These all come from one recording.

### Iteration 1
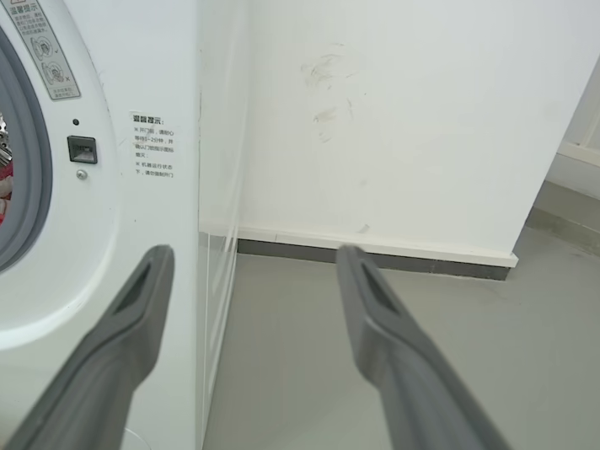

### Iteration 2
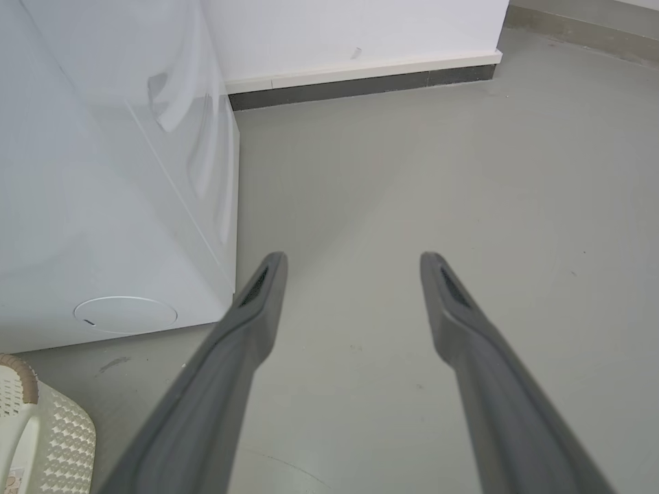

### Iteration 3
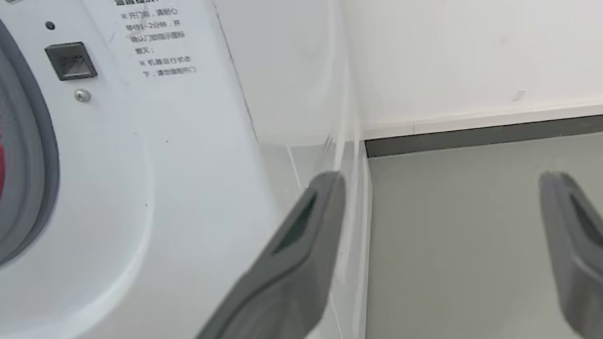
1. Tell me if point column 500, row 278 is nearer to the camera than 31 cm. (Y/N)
N.
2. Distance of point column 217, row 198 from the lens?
~36.3 cm.
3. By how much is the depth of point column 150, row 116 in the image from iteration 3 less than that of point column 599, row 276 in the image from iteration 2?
19.2 cm.
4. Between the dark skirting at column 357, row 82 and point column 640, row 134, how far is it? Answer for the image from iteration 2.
~68.0 cm.
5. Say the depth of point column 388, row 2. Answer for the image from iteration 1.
~79.1 cm.
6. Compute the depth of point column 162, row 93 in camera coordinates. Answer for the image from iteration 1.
~28.6 cm.
